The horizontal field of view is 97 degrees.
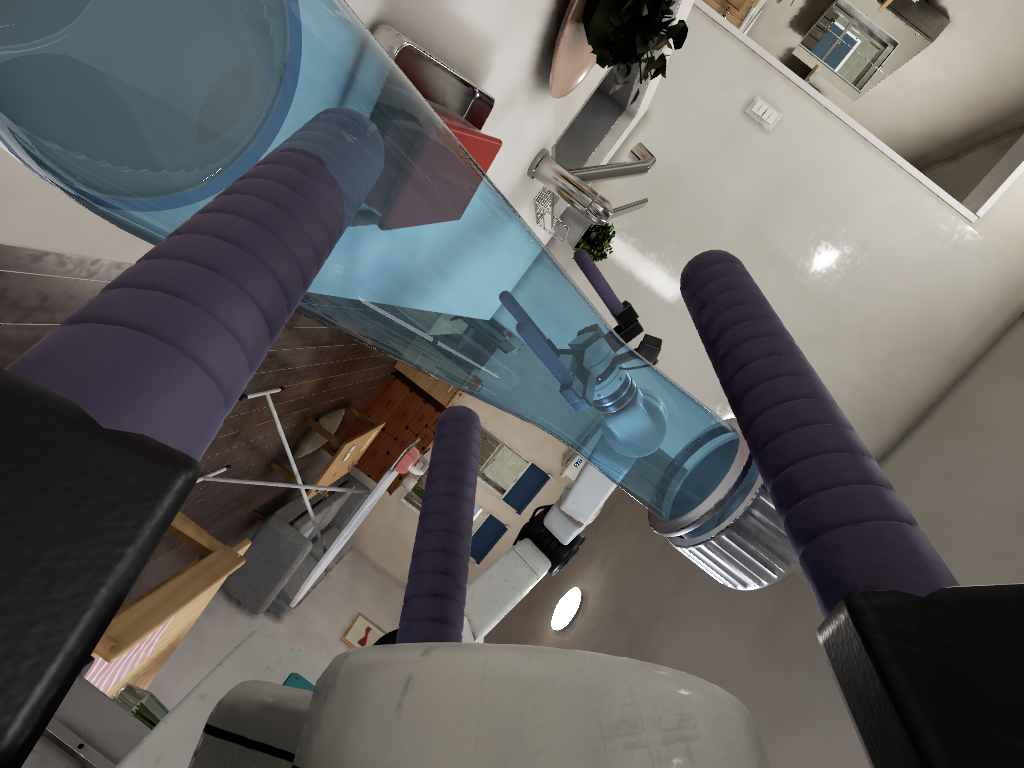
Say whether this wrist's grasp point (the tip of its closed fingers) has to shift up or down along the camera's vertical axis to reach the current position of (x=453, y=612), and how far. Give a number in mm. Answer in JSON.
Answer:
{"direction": "down", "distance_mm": 87}

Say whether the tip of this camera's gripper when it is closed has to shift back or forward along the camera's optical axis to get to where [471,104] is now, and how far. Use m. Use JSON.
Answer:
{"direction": "forward", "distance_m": 0.356}

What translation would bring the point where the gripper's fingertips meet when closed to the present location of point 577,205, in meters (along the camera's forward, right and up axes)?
(0.730, 0.126, 0.314)

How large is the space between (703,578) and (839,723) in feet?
3.623

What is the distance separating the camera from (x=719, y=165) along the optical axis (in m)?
1.707

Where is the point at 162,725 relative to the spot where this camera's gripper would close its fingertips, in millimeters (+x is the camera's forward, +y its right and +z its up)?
(249, -298, -319)

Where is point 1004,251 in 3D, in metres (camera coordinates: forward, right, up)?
(1.663, 1.804, 0.485)

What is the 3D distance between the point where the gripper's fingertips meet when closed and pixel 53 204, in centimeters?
23.7

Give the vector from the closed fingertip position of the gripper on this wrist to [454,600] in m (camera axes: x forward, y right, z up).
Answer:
(-0.018, -0.015, -0.085)

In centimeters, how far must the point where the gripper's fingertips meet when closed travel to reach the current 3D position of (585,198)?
79.9

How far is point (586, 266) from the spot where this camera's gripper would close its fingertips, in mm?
407

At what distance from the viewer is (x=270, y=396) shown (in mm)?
2698

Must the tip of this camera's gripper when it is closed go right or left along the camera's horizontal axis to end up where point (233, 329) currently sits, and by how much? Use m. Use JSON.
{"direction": "left", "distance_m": 0.031}

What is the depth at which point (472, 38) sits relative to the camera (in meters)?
0.420

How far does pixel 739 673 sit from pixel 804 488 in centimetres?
249.7

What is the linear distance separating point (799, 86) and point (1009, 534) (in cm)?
158.2

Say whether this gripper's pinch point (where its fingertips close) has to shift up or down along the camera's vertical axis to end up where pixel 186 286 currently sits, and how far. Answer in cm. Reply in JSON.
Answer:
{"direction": "down", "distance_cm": 1.7}

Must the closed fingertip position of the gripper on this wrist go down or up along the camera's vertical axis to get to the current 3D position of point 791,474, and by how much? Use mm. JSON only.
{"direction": "down", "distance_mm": 42}

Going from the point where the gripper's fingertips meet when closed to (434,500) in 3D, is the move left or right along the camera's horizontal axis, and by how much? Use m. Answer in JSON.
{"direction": "left", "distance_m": 0.023}

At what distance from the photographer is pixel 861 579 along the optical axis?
0.060 metres
